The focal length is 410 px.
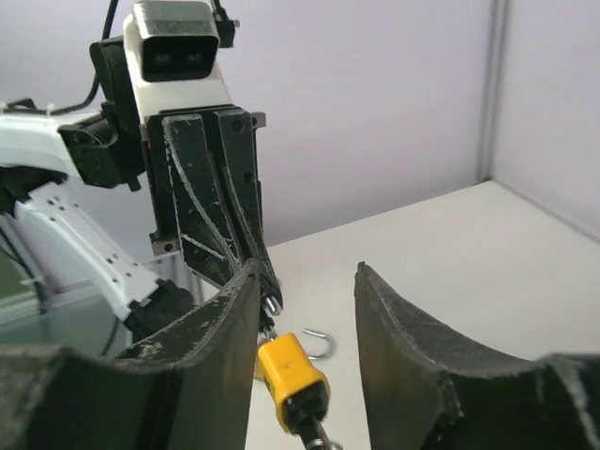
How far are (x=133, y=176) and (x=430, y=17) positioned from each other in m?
0.69

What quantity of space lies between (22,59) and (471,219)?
847mm

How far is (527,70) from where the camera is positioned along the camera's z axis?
2.584 ft

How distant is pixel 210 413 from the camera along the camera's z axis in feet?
0.24

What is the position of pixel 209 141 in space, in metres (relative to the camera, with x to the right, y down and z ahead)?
(-0.054, -0.050, 0.244)

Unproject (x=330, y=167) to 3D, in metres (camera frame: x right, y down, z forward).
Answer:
(0.068, -0.127, 0.887)

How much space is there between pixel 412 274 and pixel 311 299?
18.6 centimetres

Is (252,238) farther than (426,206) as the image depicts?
No

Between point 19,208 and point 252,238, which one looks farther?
point 19,208

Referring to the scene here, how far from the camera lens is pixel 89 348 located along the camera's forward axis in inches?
27.00

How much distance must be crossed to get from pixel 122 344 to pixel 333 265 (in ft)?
1.29

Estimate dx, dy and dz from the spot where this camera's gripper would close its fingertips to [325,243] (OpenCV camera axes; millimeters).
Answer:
(51, 21, 691)

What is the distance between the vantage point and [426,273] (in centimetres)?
71.6

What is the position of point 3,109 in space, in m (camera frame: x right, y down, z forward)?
(-0.340, -0.133, 0.470)

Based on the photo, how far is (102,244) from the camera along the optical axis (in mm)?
535

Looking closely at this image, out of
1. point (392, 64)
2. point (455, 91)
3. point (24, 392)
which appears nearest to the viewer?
point (24, 392)

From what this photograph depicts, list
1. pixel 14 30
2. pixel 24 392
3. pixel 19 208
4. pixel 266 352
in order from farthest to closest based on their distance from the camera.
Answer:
pixel 14 30
pixel 19 208
pixel 266 352
pixel 24 392

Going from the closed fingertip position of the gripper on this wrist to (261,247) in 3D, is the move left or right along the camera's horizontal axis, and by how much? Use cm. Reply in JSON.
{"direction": "left", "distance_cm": 2.6}

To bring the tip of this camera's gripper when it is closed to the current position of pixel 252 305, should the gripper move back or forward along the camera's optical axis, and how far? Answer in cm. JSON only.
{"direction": "back", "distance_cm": 2.7}

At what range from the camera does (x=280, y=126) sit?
81.1cm

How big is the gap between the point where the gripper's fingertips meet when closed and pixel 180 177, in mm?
132

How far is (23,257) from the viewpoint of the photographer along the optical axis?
76.0 cm

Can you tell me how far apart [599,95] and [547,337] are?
41.7 centimetres

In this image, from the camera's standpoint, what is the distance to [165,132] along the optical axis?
0.23 meters

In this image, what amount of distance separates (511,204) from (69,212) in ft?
2.71

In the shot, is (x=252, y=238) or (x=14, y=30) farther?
(x=14, y=30)

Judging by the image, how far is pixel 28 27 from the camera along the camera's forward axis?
2.011ft
